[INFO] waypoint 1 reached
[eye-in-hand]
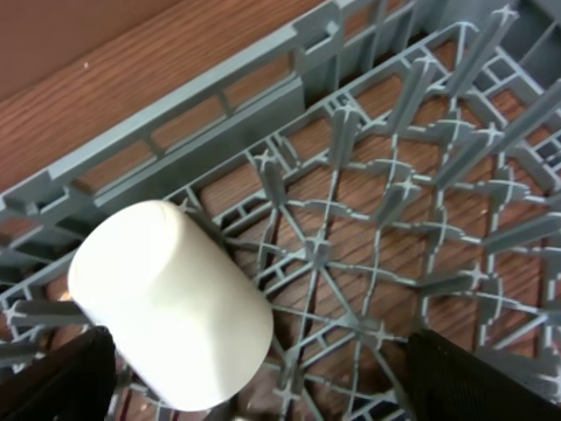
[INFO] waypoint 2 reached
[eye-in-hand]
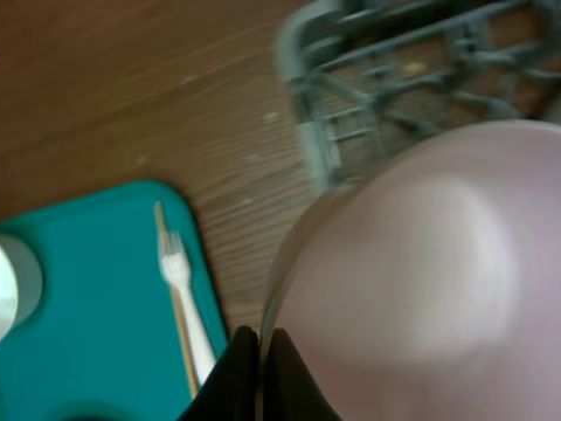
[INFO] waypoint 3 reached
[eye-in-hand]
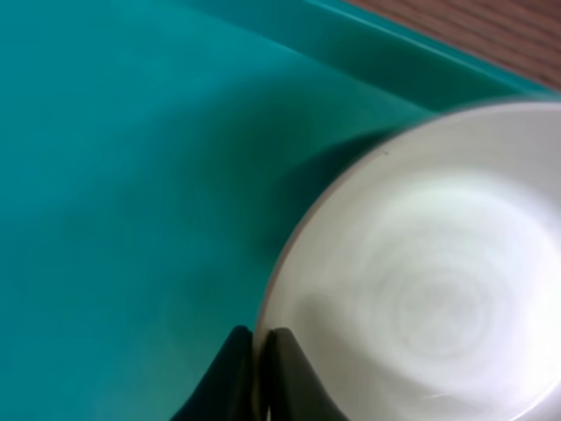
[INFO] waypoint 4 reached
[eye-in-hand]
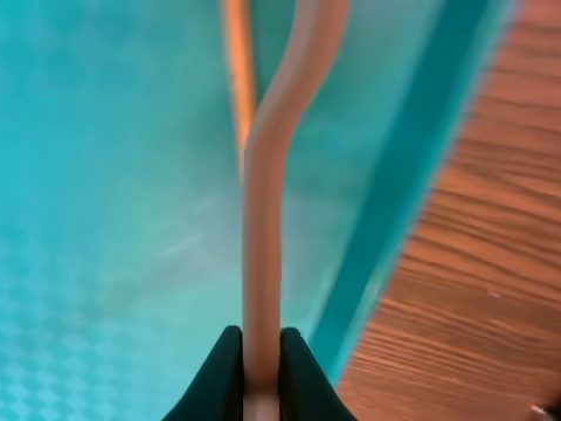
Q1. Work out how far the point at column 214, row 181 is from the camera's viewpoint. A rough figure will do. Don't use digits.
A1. One hundred fifty-one millimetres.

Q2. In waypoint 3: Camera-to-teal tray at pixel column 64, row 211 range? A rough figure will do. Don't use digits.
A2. One hundred thirty-three millimetres.

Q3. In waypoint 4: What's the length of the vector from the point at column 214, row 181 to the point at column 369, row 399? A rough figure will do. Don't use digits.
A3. One hundred fifty-one millimetres.

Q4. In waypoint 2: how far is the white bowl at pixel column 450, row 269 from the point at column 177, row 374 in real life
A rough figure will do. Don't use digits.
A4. Three hundred twenty-two millimetres.

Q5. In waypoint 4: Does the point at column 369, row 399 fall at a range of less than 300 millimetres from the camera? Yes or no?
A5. Yes.

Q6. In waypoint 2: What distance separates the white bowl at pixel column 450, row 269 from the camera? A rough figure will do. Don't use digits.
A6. One hundred thirty-six millimetres.

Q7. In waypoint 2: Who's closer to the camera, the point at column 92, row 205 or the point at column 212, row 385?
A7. The point at column 212, row 385.

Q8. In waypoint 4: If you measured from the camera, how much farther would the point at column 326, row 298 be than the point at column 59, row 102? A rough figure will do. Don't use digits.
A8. Thirty-seven millimetres.

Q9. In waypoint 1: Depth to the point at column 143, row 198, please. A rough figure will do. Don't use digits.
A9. Two hundred sixty-four millimetres.

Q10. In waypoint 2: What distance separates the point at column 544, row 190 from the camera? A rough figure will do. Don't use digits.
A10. One hundred twenty-three millimetres.

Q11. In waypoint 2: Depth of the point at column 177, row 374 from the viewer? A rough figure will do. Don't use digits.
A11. Three hundred seventy-three millimetres.

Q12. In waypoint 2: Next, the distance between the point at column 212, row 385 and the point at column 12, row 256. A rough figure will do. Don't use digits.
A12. Three hundred seventy-nine millimetres.

